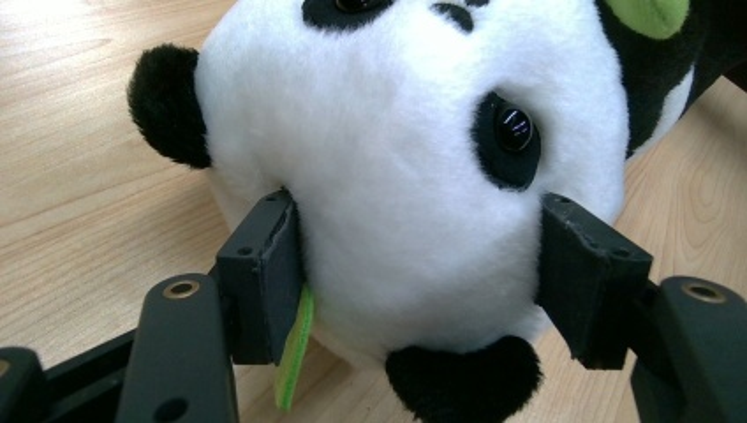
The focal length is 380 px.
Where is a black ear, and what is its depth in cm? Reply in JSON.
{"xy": [166, 106], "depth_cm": 9.5}
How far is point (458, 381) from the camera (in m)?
0.08
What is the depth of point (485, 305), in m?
0.08
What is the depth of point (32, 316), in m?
0.11
